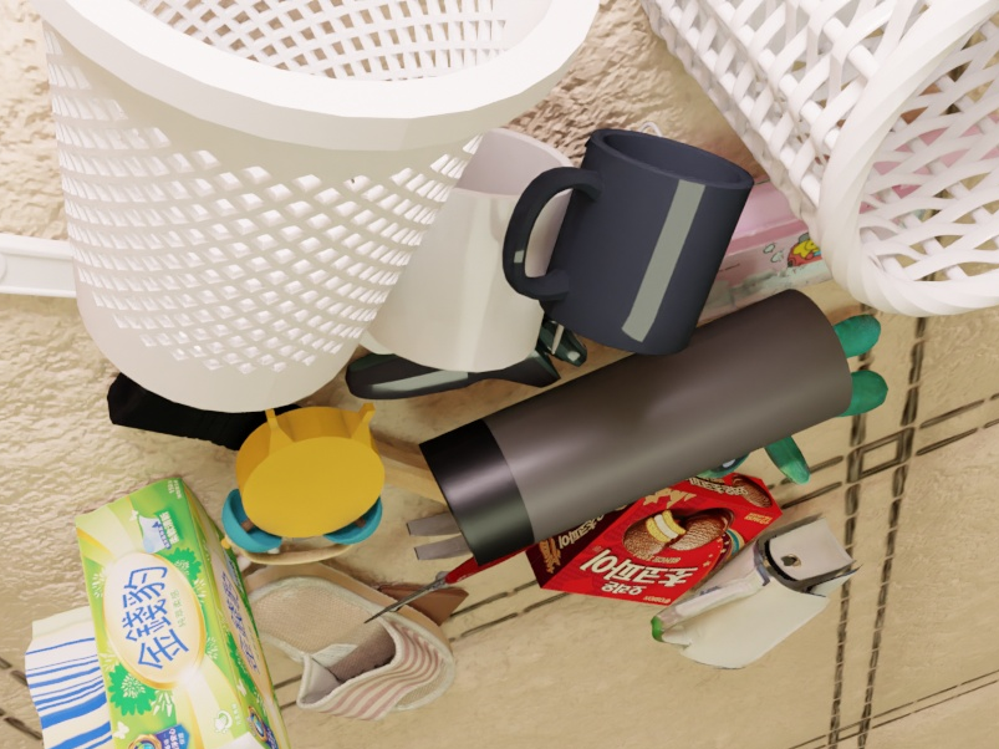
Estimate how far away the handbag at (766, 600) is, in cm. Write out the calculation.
Opposite edges: (683, 655), (836, 537)
Real size across the view ≈ 16.2 cm
Apparent size = √((836 − 683)² + (655 − 537)²) = 193 px
Focal length ≈ 1140 px
Depth = focal length × real size ÷ apparent size = 1140 × 16.2 ÷ 193 = 95.7 cm
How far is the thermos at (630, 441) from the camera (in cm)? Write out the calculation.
Opposite edges: (409, 523), (840, 340)
Real size across the view ≈ 28.1 cm
Apparent size = √((840 − 409)² + (523 − 340)²) = 468 px
Depth = focal length × real size ÷ apparent size = 1140 × 28.1 ÷ 468 = 68.4 cm
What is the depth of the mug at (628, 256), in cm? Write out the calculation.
Opposite edges: (664, 137), (583, 337)
Real size across the view ≈ 9.4 cm
Apparent size = √((664 − 583)² + (337 − 137)²) = 216 px
Depth = focal length × real size ÷ apparent size = 1140 × 9.4 ÷ 216 = 49.6 cm
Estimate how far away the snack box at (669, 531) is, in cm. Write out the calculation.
Opposite edges: (542, 588), (770, 491)
Real size across the view ≈ 19.7 cm
Apparent size = √((770 − 542)² + (588 − 491)²) = 248 px
Depth = focal length × real size ÷ apparent size = 1140 × 19.7 ÷ 248 = 90.6 cm
